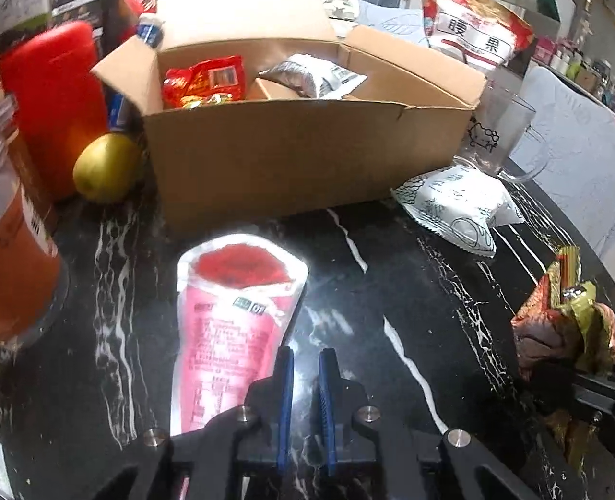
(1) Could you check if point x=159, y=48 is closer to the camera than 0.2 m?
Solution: no
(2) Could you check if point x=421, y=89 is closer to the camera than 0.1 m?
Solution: no
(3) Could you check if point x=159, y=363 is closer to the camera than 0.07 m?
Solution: no
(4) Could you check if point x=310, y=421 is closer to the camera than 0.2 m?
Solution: yes
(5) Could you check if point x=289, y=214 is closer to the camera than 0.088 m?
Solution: no
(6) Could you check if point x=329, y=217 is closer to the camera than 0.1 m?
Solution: no
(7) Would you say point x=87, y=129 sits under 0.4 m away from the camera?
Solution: yes
